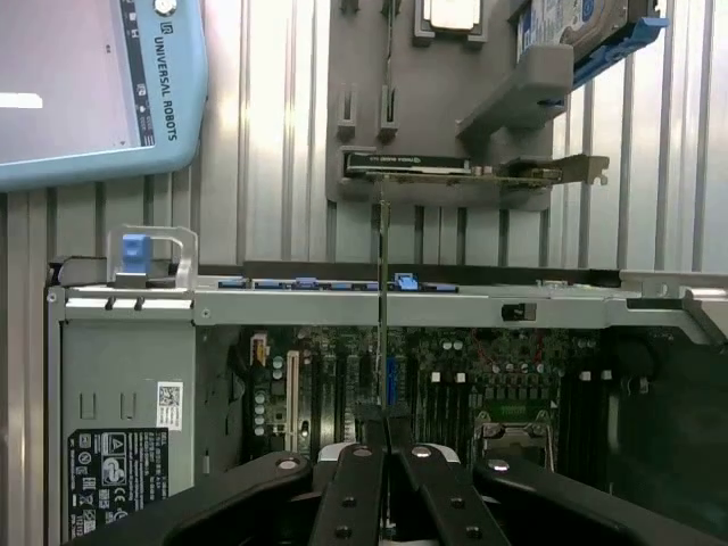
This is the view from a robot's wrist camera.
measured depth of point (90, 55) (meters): 0.345
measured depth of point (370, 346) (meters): 0.390
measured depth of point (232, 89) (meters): 0.391
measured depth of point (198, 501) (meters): 0.083
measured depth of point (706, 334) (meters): 0.272
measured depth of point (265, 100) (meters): 0.394
